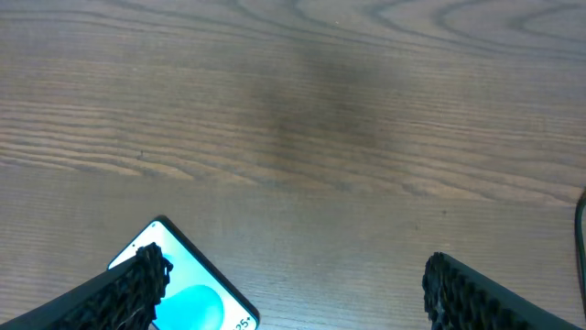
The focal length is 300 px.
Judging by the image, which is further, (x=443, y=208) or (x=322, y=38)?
(x=322, y=38)

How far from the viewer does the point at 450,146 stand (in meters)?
0.36

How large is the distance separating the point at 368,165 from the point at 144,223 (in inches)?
10.31

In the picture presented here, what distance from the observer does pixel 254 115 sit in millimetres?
362

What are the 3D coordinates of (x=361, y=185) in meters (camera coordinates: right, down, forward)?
(0.076, 0.024, 0.343)

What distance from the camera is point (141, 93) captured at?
1.202ft

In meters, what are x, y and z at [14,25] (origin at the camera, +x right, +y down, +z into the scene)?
(-0.369, -0.183, 0.388)

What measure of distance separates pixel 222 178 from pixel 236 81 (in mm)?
125

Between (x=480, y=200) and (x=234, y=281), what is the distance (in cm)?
29.2

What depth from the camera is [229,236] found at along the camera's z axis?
1.069 feet

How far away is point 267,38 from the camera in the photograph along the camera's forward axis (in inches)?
15.37

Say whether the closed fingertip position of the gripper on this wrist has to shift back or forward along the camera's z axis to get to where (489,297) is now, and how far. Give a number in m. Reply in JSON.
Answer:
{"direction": "back", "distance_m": 0.024}

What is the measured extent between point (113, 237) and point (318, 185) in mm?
232

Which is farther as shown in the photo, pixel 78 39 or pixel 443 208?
pixel 78 39

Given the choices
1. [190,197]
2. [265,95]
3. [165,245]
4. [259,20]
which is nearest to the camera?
[165,245]

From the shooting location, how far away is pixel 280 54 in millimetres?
385

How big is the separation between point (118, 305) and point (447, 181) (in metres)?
0.35

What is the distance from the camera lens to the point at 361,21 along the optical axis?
0.40m

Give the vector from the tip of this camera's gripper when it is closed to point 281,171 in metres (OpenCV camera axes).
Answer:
(-0.015, -0.026, 0.250)

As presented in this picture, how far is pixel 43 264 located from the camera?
0.31 metres

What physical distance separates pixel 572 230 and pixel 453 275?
0.37m

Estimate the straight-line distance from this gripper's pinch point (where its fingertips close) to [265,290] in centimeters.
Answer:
24.1

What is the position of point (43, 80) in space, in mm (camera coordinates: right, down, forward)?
(-315, -106, 368)

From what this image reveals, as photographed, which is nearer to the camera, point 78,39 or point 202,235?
point 202,235

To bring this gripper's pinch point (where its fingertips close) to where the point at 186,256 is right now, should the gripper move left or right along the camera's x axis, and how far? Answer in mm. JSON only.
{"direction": "left", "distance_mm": 113}

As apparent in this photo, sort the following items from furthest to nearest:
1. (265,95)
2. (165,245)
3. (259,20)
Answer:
(259,20), (265,95), (165,245)

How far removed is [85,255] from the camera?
31.7 cm
